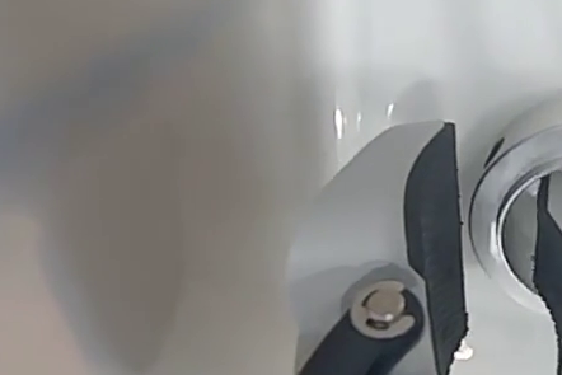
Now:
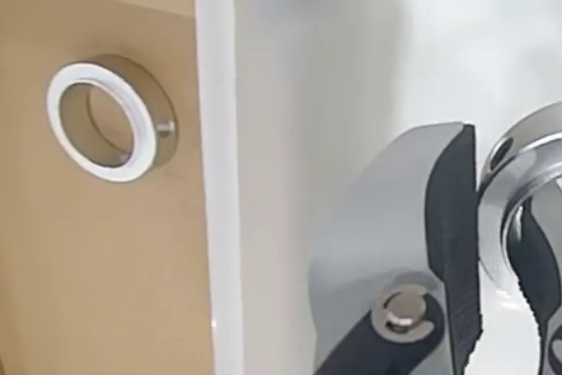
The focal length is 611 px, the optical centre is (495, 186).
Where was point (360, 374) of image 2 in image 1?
on the gripper
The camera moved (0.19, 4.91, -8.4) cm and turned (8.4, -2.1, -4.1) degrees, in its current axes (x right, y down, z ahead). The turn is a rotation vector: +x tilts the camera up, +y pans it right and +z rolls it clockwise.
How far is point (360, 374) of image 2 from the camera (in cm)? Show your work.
Same point in image 1: it moves with the camera, so can't triangulate
Depth ≈ 8.4 cm
